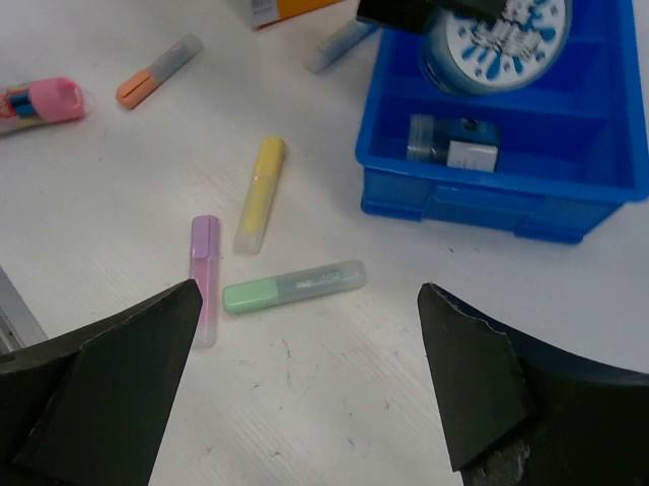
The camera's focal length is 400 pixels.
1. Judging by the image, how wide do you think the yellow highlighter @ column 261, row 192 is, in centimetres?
Approximately 2.4 centimetres.
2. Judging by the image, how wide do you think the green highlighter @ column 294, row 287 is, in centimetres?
Approximately 2.4 centimetres.
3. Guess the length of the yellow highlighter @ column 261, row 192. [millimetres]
Somewhere around 119 millimetres.
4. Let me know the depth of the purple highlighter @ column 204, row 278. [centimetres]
About 33.6 centimetres from the camera.
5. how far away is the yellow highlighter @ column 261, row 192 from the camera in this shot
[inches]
Its depth is about 14.3 inches.
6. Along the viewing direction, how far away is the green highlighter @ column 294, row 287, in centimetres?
It's 32.4 centimetres away.
